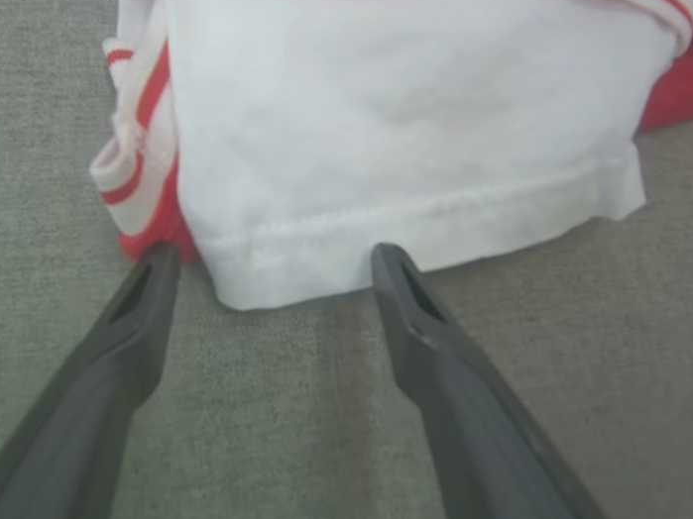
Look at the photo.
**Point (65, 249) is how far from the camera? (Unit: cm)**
About 10.4 centimetres from the camera.

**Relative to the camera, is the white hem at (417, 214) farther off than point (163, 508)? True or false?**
true

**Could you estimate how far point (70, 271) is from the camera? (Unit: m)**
That's 0.103 metres.

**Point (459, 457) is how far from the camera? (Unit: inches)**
Depth: 3.0 inches.

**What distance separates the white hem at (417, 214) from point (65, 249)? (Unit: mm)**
Around 86 millimetres, point to point.

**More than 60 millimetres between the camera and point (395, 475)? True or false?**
true

